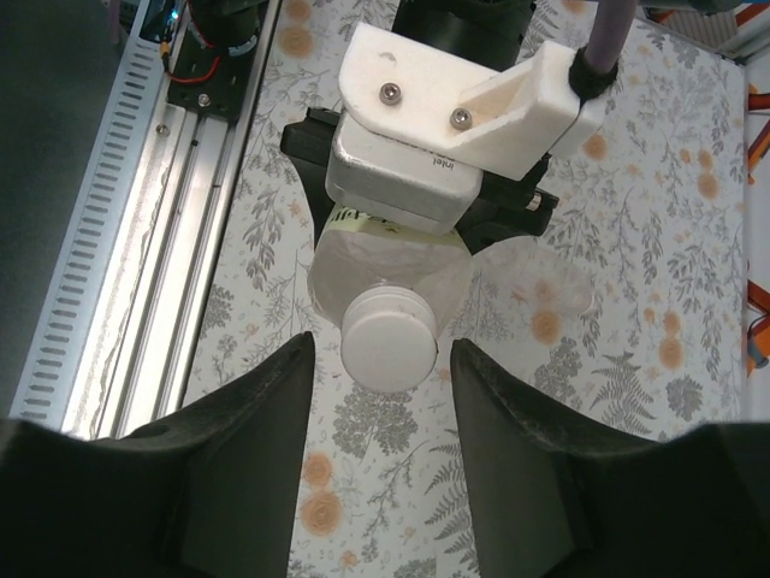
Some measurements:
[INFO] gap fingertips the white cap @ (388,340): 10mm
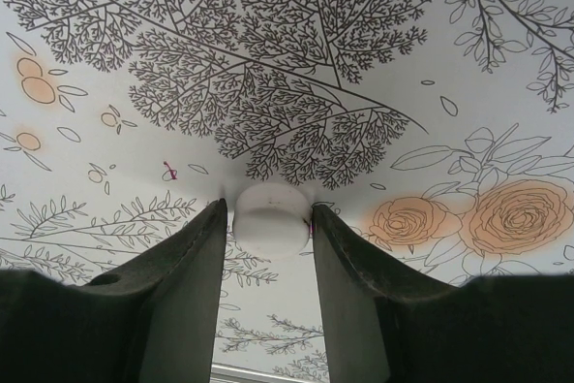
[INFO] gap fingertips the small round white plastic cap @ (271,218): 10mm
